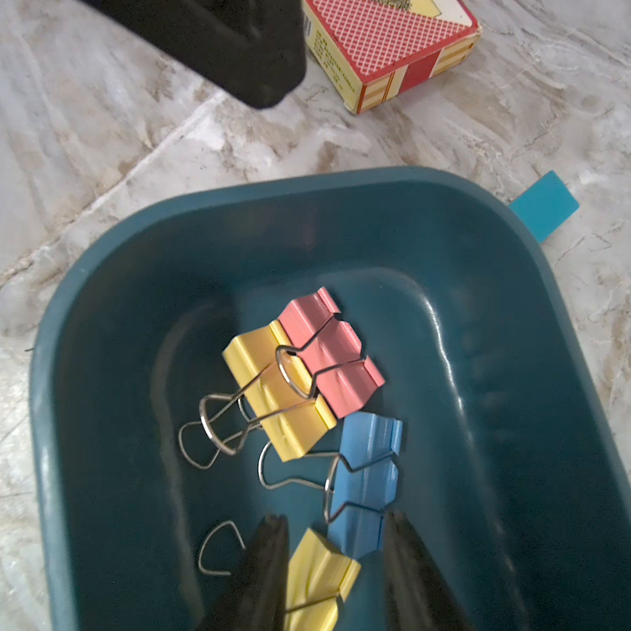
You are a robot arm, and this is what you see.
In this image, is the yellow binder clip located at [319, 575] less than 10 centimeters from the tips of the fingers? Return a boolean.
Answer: true
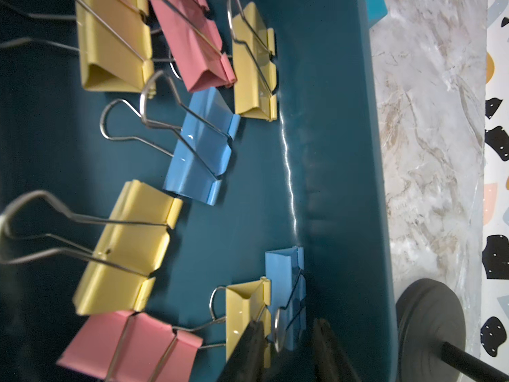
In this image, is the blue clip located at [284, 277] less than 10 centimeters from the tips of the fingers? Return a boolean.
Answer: true
